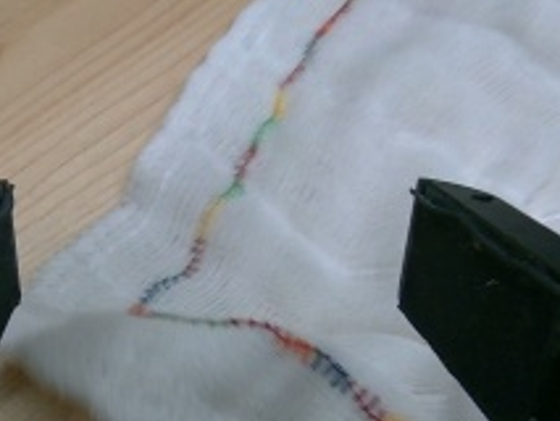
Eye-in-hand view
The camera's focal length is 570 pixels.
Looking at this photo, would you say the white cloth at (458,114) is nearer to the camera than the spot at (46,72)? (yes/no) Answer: No
